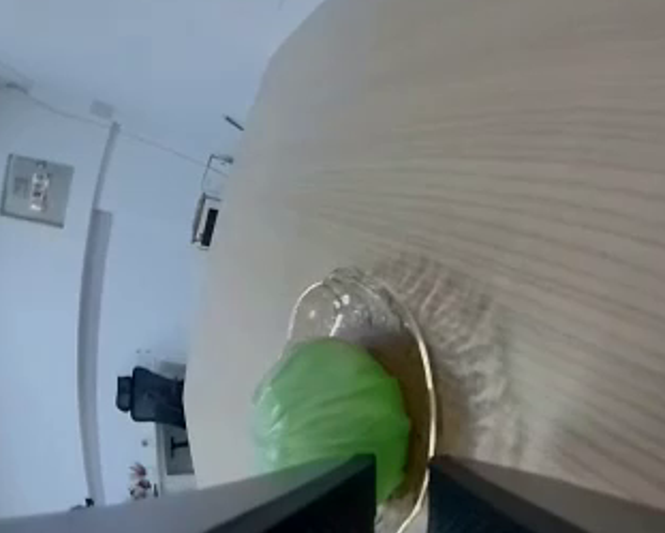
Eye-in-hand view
(1) Which is farther from the spot the photo was taken from, the surface at (246, 283) or the surface at (623, 234)?
Solution: surface at (246, 283)
(2) I'm wondering how far the surface at (591, 195) is from the surface at (531, 43). [millimeters]
Solution: 103
(3) Let me know the depth of the surface at (492, 337). [millimeters]
Solution: 130
(4) closer one? the surface at (407, 170) / the surface at (531, 43)
Solution: surface at (531, 43)
(5) Out of the surface at (349, 270) and the surface at (591, 195), which is closer in?
Solution: surface at (591, 195)
